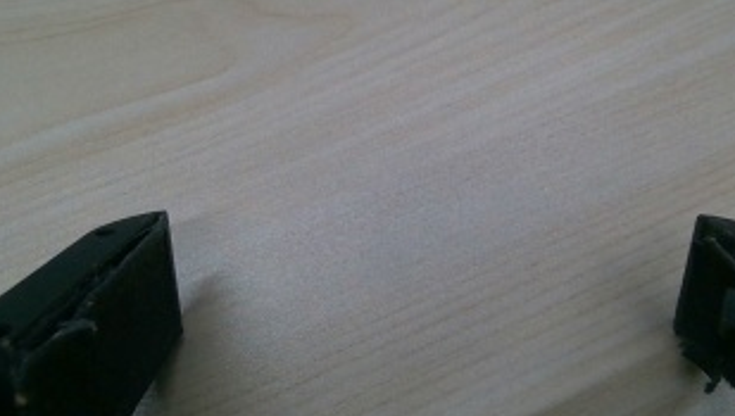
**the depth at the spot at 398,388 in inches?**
3.7 inches

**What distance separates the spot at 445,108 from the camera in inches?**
4.7 inches

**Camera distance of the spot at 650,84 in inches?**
4.7 inches

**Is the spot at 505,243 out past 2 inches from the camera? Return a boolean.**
True

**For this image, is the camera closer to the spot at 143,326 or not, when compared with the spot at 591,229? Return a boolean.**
True

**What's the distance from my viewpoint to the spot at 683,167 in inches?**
4.3 inches

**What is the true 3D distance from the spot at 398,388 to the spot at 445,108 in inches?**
2.5 inches

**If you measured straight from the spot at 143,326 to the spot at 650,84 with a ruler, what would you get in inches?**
4.7 inches

